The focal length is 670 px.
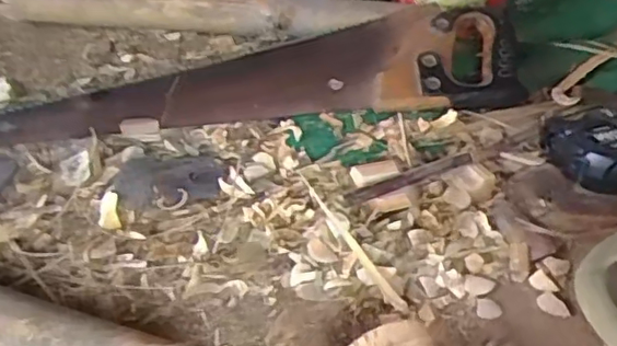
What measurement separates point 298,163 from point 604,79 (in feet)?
1.105

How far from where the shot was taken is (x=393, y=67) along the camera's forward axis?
0.615 metres

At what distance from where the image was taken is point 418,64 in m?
0.612

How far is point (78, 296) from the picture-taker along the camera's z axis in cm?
44.4

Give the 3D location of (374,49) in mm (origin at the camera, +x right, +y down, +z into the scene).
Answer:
(64, -118, 635)

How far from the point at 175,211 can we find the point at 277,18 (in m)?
0.258

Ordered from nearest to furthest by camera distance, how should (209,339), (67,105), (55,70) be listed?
(209,339), (67,105), (55,70)

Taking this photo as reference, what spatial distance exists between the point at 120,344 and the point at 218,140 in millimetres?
243

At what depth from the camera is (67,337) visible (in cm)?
36.0

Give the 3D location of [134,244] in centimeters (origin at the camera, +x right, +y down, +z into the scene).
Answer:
(-12.2, 5.0, 47.4)

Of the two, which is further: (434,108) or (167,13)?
(167,13)

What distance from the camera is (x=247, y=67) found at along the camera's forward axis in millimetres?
618

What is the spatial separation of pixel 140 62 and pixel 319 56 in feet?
0.588

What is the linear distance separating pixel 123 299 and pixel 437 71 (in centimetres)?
34.1

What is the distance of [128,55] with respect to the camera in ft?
2.175

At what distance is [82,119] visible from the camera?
570 millimetres

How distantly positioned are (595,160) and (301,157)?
242mm

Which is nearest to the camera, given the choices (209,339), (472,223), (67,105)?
(209,339)

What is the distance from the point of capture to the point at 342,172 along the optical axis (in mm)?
542

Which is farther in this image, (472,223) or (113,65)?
(113,65)

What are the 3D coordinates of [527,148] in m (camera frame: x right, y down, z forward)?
(0.199, -0.022, 0.599)

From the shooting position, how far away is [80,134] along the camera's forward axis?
0.567 metres

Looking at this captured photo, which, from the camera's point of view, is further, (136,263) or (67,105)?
(67,105)
